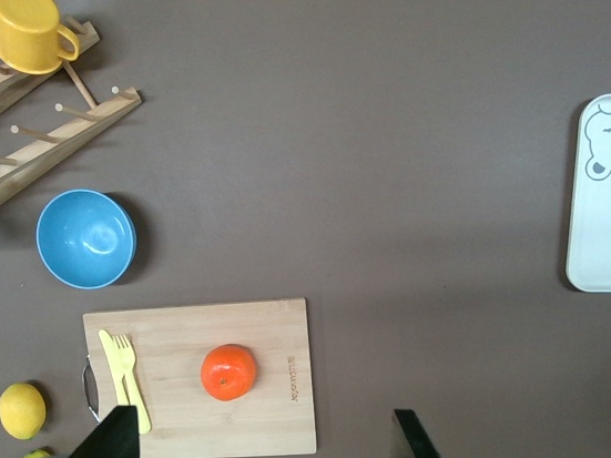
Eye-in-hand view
| tool tip to the orange located at (228, 368) | 17 in |
